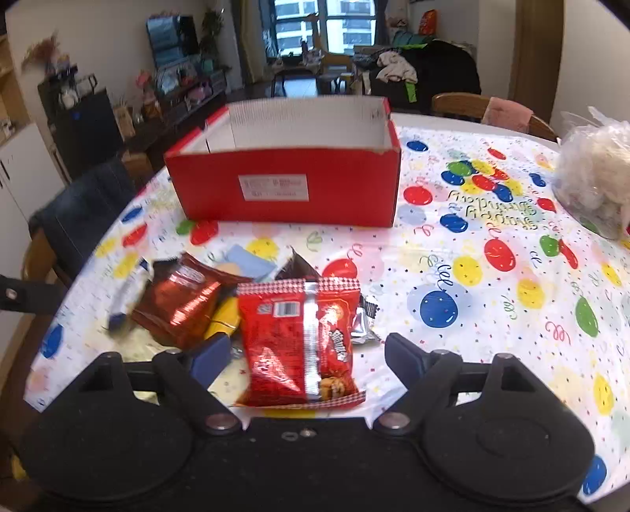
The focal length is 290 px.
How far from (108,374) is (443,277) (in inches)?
11.80

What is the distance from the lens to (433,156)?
47.5 centimetres

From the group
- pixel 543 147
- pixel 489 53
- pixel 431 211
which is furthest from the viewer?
pixel 489 53

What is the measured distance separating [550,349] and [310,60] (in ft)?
12.49

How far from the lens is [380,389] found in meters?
0.22

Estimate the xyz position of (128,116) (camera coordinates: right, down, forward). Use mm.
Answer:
(-1630, -1371, 2015)

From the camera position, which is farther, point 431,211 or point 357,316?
point 431,211

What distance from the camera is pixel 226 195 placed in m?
0.35

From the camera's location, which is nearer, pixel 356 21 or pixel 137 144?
pixel 137 144

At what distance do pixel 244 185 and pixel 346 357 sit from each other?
23.0cm

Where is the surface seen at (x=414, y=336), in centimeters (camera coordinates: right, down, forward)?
(9.4, 6.1, 24.8)

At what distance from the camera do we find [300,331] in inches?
8.44

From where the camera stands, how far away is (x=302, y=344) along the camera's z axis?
0.686 ft

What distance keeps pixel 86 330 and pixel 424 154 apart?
59.9cm

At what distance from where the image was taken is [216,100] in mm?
3568

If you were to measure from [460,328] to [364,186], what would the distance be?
17.8 cm

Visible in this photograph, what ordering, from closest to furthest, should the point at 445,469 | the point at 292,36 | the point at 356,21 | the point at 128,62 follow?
the point at 445,469, the point at 128,62, the point at 356,21, the point at 292,36

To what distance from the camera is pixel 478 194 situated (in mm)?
385

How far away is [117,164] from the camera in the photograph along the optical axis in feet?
1.88

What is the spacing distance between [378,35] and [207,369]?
518.1 cm

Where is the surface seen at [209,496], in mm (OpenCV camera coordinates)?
(-16, 37, 35)

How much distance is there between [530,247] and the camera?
0.30 metres
